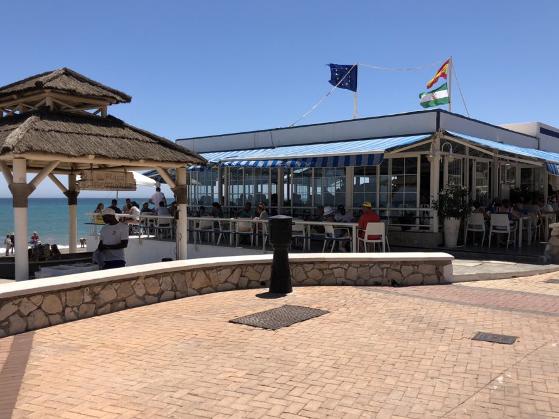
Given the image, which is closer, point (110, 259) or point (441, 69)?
point (110, 259)

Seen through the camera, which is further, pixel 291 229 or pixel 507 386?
pixel 291 229

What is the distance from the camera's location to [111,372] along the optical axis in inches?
195

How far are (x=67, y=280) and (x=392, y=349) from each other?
163 inches

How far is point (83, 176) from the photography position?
42.5 ft

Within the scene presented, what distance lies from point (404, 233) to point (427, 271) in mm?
4484

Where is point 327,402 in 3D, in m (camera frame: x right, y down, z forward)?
(0.38, 1.54, 4.24)

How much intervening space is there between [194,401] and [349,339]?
2.26 meters

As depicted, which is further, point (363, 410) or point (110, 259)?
point (110, 259)

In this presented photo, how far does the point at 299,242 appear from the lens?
13.7m

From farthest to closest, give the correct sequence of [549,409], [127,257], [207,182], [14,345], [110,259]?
[207,182] > [127,257] > [110,259] > [14,345] > [549,409]

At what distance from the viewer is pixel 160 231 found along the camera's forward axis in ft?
57.0

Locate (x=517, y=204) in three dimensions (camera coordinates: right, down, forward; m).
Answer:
(6.63, -0.13, 14.95)

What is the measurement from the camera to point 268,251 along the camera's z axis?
1303 centimetres

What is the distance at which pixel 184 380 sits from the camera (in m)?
4.74

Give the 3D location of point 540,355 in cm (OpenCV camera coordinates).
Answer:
(264, 148, 541)

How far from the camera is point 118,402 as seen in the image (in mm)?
4246

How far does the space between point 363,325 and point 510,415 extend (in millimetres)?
2714

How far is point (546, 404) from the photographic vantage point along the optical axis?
13.7ft

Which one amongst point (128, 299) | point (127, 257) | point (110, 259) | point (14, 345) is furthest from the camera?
point (127, 257)

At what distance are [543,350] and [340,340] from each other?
2096mm

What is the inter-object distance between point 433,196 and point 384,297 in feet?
18.8

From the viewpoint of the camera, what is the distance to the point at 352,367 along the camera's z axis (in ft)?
16.6
